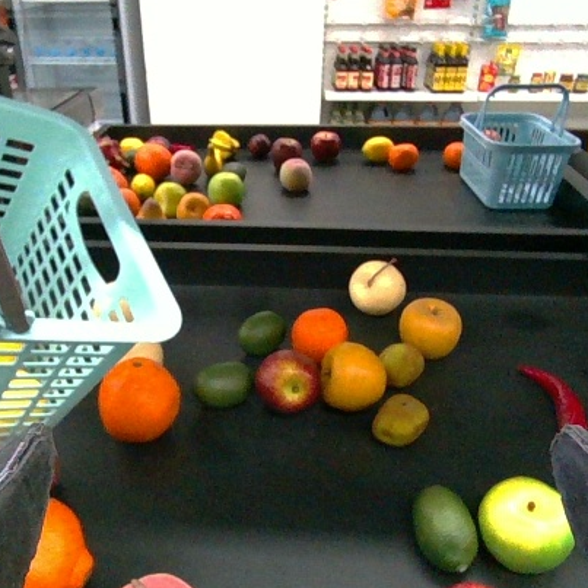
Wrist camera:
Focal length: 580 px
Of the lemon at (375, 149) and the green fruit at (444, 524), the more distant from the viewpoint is the lemon.
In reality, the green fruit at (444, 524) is 0.053 m wide.
